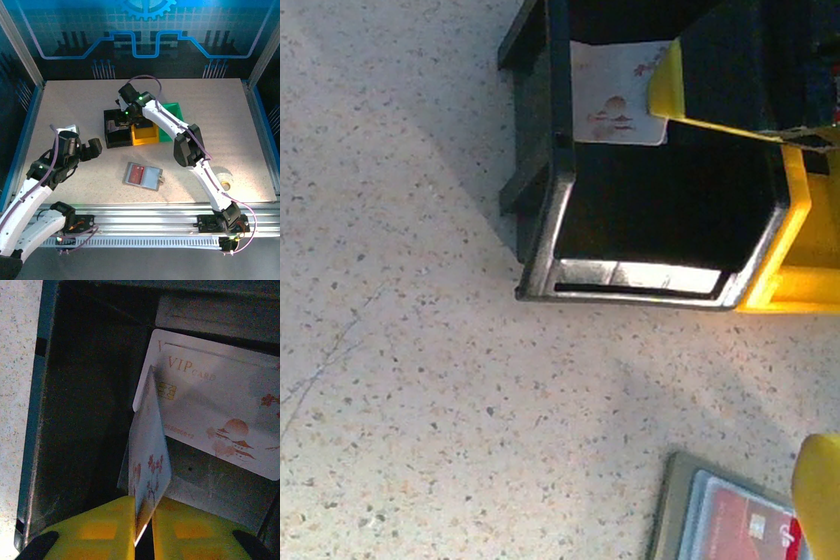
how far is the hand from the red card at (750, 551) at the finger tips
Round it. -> 10 inches
